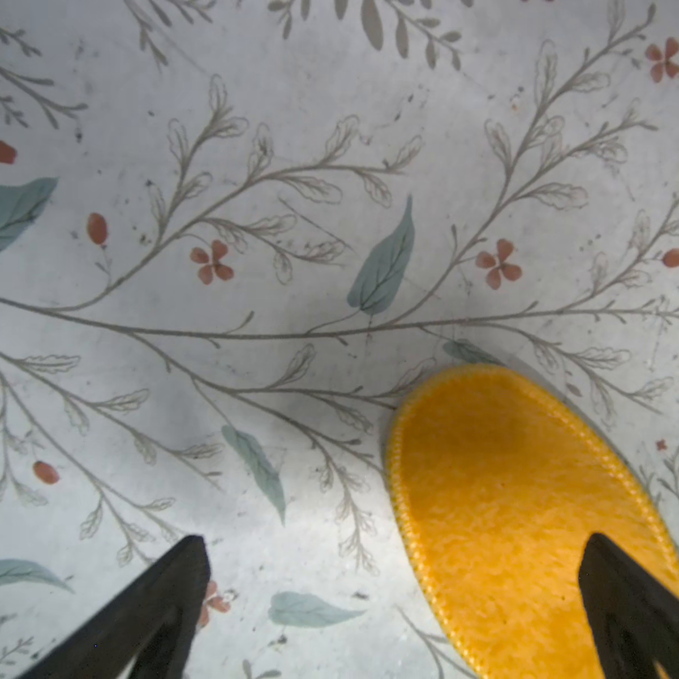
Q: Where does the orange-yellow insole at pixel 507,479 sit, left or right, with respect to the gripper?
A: Hmm, right.
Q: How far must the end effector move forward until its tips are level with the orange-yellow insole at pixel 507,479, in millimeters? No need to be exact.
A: Roughly 28 millimeters.
